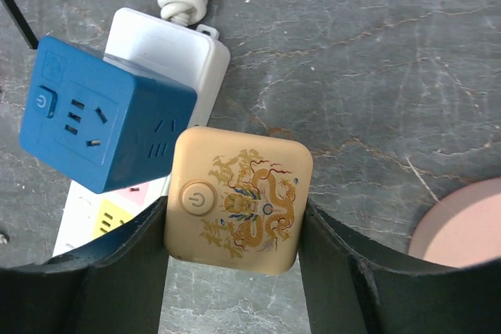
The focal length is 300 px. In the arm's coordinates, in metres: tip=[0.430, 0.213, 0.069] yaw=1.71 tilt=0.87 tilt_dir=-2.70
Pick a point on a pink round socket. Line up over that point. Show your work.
Pink round socket: at (473, 223)
Where the gripper would land: (234, 201)
Error right in the image: about 0.110 m
Error up in the image: about -0.008 m
Image right, in the arm's axes = (cos(yaw), sin(yaw)) = (cos(1.71), sin(1.71)) = (-0.139, 0.990)
Image up, in the arm's axes = (-sin(yaw), cos(yaw)) = (-0.990, -0.139)
Move = error right * image right + error up * image up = 0.110 * (-0.139, 0.990) + (-0.008) * (-0.990, -0.139) = (-0.007, 0.110) m
New position = tip + move = (0.430, 0.213) + (-0.007, 0.110) = (0.423, 0.323) m
Distance to move = sqrt((-0.007)^2 + 0.110^2) = 0.110 m
Already lined up (within 0.02 m)? 0.110 >= 0.02, so no
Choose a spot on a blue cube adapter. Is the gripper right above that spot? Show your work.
Blue cube adapter: at (101, 115)
Where the gripper would land: (234, 201)
Error right in the image: about -0.052 m
Error up in the image: about 0.042 m
Image right, in the arm's axes = (cos(yaw), sin(yaw)) = (cos(1.71), sin(1.71)) = (-0.139, 0.990)
Image up, in the arm's axes = (-sin(yaw), cos(yaw)) = (-0.990, -0.139)
Move = error right * image right + error up * image up = -0.052 * (-0.139, 0.990) + 0.042 * (-0.990, -0.139) = (-0.034, -0.057) m
New position = tip + move = (0.430, 0.213) + (-0.034, -0.057) = (0.396, 0.156) m
Distance to move = sqrt((-0.034)^2 + (-0.057)^2) = 0.066 m
Lined up (within 0.02 m)? 0.066 >= 0.02, so no
